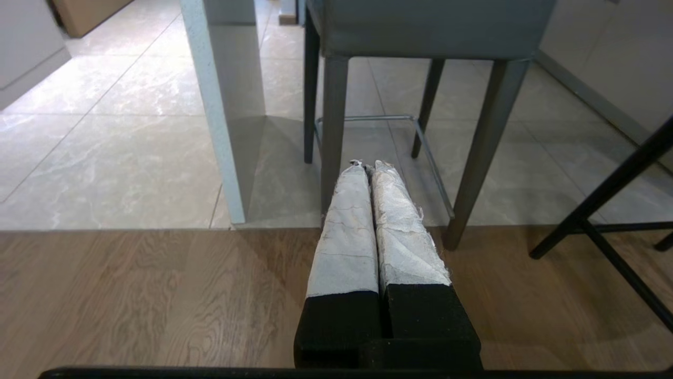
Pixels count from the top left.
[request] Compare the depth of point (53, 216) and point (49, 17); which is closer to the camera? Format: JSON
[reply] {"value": "point (53, 216)"}
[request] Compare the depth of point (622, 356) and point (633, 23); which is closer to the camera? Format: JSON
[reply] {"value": "point (622, 356)"}
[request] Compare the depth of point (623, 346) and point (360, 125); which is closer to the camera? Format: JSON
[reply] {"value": "point (623, 346)"}
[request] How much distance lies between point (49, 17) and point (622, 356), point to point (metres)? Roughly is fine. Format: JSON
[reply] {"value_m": 2.5}
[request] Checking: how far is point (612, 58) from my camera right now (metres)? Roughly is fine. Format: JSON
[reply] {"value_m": 1.5}
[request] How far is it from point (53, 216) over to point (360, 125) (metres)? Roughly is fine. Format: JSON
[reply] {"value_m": 1.1}
